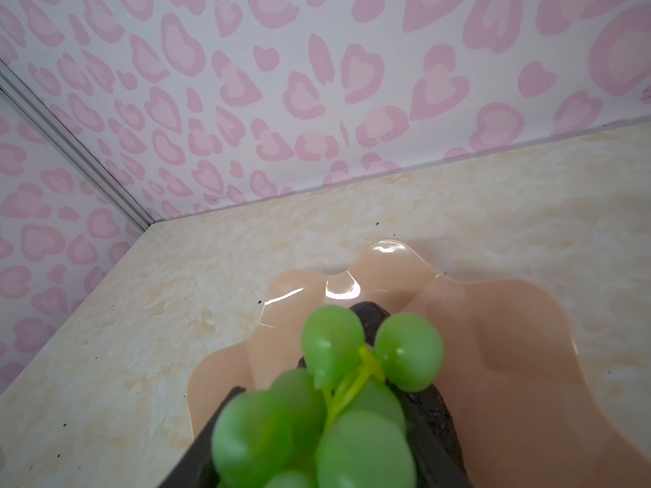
Input: Estimate depth: the spot at (489, 127).
(A) 72 centimeters
(B) 36 centimeters
(C) 51 centimeters
Output: B
Input: What's the distance from my viewpoint to the peach-pink fruit bowl at (515, 338)?
(A) 11 centimeters
(B) 16 centimeters
Output: B
Input: Of the spot at (403, 79) and the spot at (444, 368), which lies nearer to the camera?
(A) the spot at (403, 79)
(B) the spot at (444, 368)
Output: B
Input: please estimate depth for the spot at (435, 42)
(A) 16 centimeters
(B) 32 centimeters
Output: B
Input: Need depth of the spot at (347, 64) from the camera.
(A) 50 centimeters
(B) 35 centimeters
Output: B
Input: From the camera, how far is the spot at (426, 35)?
(A) 63 centimeters
(B) 31 centimeters
Output: B
